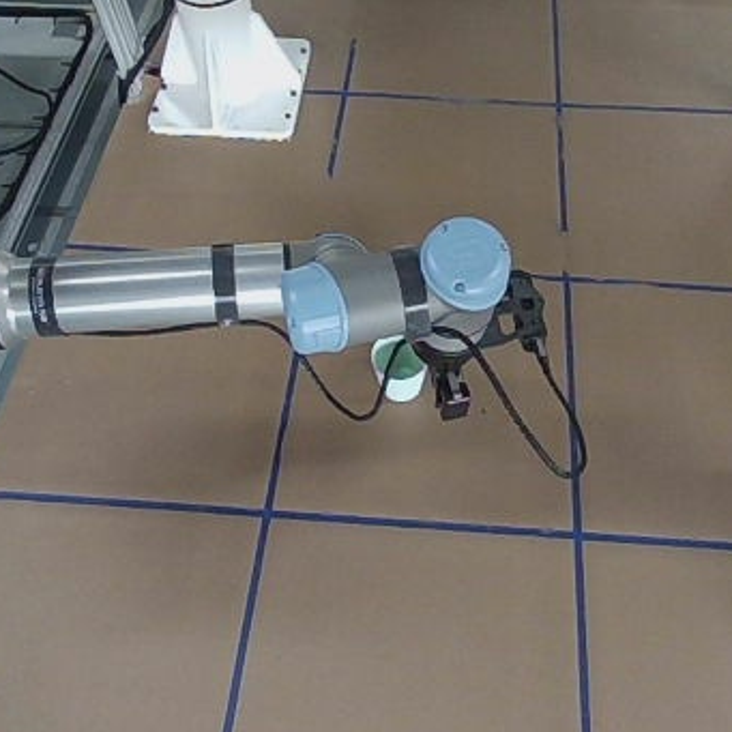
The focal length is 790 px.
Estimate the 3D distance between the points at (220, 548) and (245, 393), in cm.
21.7
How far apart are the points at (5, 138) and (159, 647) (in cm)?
199.9
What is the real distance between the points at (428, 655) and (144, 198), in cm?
85.6
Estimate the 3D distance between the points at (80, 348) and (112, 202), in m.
0.284
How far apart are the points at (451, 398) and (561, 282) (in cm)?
46.3
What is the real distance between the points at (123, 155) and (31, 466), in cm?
57.6
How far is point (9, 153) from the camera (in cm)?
240.2
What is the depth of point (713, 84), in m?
1.503
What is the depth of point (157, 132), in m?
1.414
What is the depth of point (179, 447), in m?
1.074
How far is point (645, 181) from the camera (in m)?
1.358
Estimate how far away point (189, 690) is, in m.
0.906
